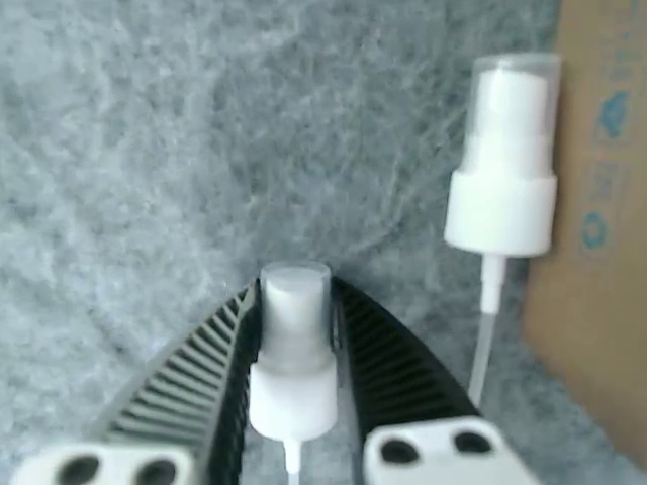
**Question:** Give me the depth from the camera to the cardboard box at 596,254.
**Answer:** ~8.6 centimetres

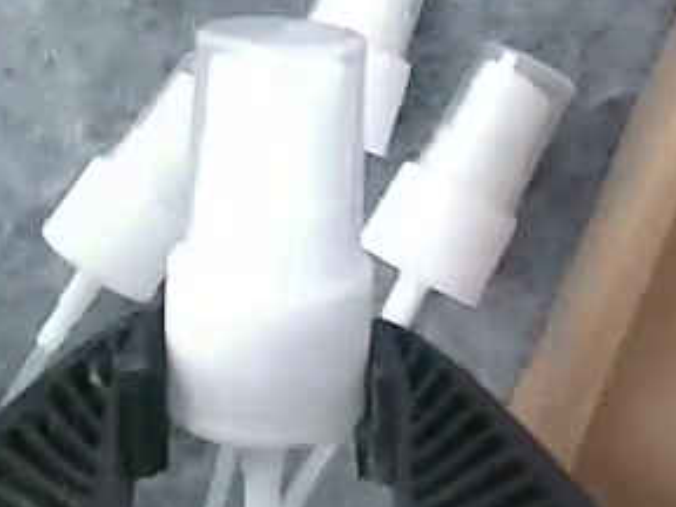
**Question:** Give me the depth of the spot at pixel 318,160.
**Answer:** ~11.9 centimetres

